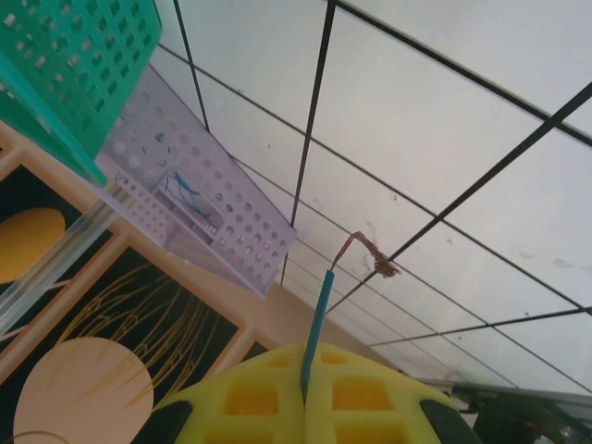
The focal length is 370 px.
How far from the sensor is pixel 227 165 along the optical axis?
13.54 inches

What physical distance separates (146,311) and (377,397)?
78.1 cm

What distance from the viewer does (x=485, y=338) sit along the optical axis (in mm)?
336

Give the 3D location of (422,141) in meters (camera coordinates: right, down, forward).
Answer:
(0.065, -0.043, 0.187)

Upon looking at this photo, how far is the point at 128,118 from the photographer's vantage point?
283 mm

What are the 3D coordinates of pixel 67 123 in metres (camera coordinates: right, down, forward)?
(-0.117, -0.052, 0.185)

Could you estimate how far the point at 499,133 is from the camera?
0.156 metres

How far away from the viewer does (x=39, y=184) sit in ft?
2.093

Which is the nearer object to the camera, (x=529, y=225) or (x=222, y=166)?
(x=529, y=225)

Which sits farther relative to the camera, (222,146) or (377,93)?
(222,146)

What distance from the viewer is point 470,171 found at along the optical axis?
183mm

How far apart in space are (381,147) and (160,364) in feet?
2.275

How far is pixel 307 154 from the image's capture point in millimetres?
263

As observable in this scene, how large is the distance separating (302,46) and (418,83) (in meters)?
0.062

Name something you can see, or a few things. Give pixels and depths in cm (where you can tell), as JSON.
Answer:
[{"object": "lilac basket", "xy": [231, 231], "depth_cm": 34.9}, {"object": "blue-green wire", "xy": [317, 326]}]

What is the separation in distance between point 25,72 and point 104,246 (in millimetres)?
728

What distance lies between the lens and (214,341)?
753mm

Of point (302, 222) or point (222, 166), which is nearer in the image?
point (222, 166)
